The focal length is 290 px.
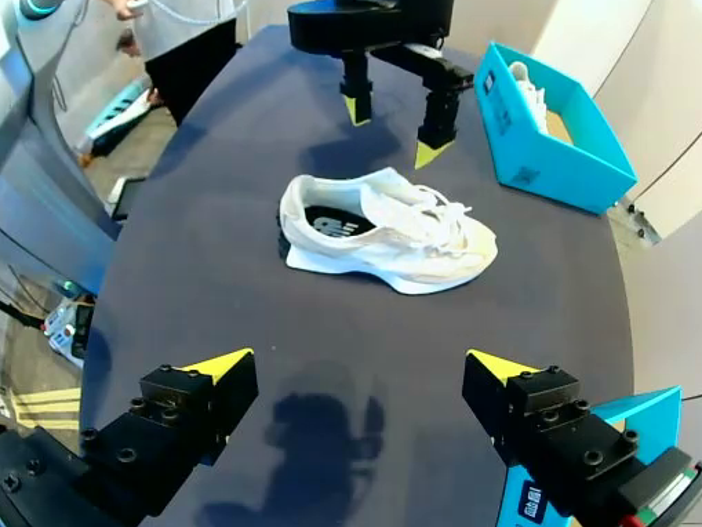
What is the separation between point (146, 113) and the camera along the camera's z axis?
1.538m

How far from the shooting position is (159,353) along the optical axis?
31.8 centimetres

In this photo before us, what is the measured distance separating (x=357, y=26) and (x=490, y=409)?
19.2 cm

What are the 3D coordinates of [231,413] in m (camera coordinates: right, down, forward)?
(-0.044, 0.055, 0.089)

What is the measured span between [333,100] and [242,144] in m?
0.209

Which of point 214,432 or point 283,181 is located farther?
point 283,181

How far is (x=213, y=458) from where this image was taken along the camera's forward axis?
0.231 feet

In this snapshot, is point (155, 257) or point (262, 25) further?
point (262, 25)

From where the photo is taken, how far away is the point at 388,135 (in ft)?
1.617

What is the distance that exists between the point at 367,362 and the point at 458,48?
79.22 inches

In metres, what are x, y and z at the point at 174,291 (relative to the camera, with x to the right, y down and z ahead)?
(-0.248, 0.042, 0.354)

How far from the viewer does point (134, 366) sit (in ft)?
1.002

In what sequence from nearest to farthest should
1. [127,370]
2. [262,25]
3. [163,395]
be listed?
[163,395] < [127,370] < [262,25]

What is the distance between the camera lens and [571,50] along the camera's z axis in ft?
2.677

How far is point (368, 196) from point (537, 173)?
1.097ft

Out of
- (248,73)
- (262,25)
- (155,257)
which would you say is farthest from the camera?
(262,25)

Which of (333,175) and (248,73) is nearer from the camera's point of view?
(333,175)

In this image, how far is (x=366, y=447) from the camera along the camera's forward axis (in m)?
0.300

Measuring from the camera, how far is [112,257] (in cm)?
36.1

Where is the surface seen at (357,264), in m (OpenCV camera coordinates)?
(0.008, 0.001, 0.345)

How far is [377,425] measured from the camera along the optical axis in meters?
0.312

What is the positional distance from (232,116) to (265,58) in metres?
0.254

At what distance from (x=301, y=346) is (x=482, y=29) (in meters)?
1.990
